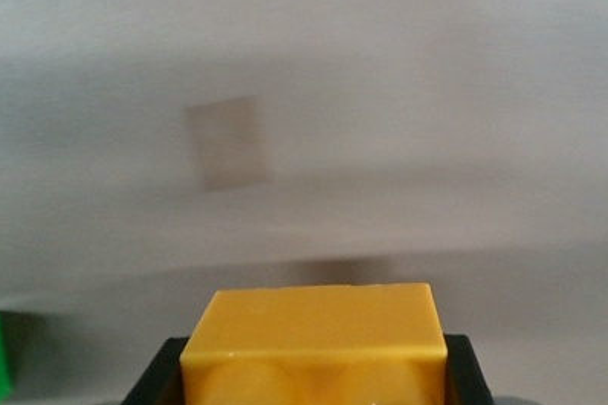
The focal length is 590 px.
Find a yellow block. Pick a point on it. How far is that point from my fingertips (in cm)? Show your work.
Where the fingertips would meet: at (319, 362), depth ≈ 16.4 cm
Yellow block: at (301, 375), depth ≈ 13.6 cm
Ahead = object depth − fingertip depth = 13.6 − 16.4 = -2.8 cm
Right of the fingertips ≈ -0.2 cm
Down from the fingertips ≈ -0.8 cm
Straight-line distance = √(ahead² + right² + down²) = √((-2.8)² + (-0.2)² + (-0.8)²) = 2.9 cm
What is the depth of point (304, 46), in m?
0.190
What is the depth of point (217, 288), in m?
0.202
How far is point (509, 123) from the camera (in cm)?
19.6
